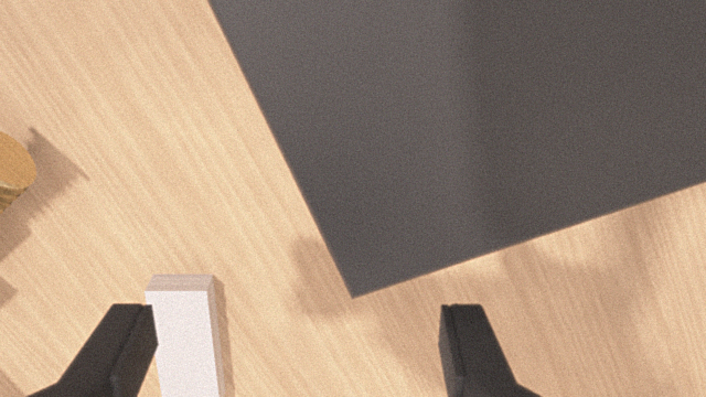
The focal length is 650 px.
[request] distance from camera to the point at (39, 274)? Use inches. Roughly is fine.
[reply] Roughly 8 in.
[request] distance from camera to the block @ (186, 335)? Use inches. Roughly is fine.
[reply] Roughly 8 in.
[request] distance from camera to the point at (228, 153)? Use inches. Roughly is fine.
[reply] Roughly 7 in.
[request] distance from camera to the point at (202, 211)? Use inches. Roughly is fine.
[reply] Roughly 8 in.
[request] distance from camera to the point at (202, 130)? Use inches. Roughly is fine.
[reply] Roughly 7 in.
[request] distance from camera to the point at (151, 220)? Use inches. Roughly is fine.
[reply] Roughly 8 in.
